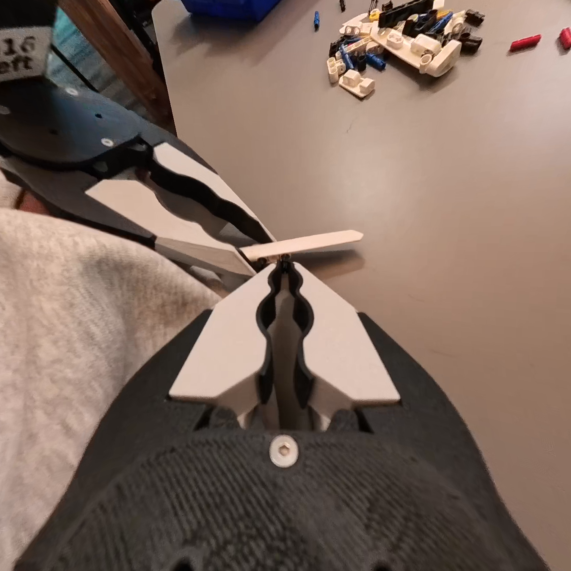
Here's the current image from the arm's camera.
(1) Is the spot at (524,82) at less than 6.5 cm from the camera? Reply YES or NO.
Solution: NO
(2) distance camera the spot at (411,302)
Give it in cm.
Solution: 13.9 cm
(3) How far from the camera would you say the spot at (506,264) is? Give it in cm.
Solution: 13.0 cm
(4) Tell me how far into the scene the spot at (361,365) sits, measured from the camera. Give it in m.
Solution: 0.073 m
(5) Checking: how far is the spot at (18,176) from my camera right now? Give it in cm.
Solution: 11.2 cm
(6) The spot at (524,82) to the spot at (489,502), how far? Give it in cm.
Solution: 24.3 cm
